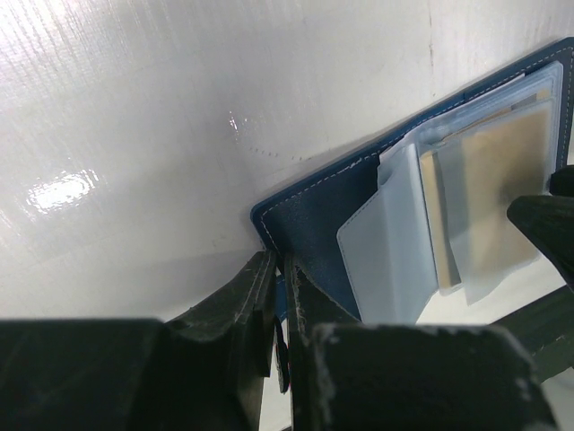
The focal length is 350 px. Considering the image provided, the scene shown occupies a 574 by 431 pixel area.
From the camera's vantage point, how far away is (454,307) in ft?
0.72

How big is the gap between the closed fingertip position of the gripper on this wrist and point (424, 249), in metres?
0.07

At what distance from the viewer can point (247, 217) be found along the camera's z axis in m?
0.14

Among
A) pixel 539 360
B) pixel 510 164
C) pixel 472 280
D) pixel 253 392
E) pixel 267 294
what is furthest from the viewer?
pixel 539 360

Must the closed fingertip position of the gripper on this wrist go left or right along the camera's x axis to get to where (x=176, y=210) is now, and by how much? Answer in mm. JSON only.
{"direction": "left", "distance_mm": 38}

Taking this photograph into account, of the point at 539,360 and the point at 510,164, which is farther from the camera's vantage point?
the point at 539,360

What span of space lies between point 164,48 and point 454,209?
13.9 cm

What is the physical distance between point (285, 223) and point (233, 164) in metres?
0.03

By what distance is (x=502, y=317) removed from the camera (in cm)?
24.9

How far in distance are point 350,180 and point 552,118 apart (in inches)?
4.04

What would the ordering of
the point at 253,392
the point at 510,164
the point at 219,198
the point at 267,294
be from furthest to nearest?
the point at 510,164, the point at 219,198, the point at 267,294, the point at 253,392

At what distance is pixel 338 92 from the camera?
128 mm

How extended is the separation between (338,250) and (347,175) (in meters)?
0.04

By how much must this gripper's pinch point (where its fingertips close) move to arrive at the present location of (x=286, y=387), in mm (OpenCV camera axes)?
(2, 80, 51)

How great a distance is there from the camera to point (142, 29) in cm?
10.0

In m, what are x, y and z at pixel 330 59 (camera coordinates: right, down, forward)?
(0.014, -0.055, 0.122)

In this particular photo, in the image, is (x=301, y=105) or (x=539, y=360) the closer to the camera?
(x=301, y=105)

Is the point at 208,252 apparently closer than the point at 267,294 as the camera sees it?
No

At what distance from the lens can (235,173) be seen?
0.13 metres

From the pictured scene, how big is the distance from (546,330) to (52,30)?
35.4 centimetres

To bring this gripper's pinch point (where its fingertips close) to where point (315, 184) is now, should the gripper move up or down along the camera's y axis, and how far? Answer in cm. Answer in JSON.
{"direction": "up", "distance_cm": 3.0}

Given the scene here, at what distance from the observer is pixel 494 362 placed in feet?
0.10

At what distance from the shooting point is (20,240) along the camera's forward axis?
0.380ft

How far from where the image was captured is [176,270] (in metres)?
0.14

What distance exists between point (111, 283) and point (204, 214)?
0.04 m

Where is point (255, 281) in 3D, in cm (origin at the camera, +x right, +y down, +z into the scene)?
(-1.1, 1.9, 10.4)

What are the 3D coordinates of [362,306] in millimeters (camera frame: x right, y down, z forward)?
(30, 37, 147)
